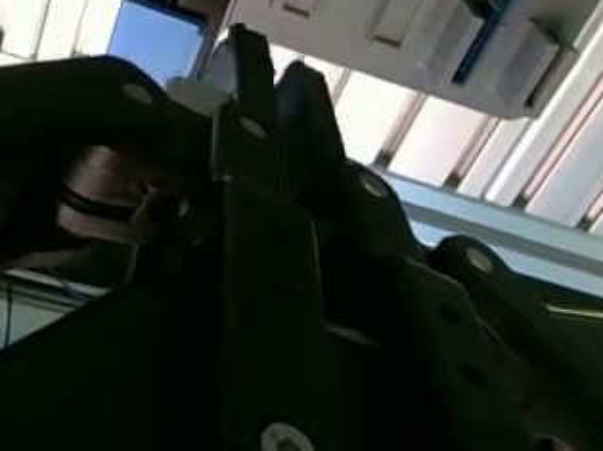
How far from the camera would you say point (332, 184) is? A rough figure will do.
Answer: 13 centimetres.
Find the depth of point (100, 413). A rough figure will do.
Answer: 7 centimetres.
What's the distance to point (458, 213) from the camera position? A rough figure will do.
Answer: 41 centimetres.
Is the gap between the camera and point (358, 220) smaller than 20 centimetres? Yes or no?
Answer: Yes.
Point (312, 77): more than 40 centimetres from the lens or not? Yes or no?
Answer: No.
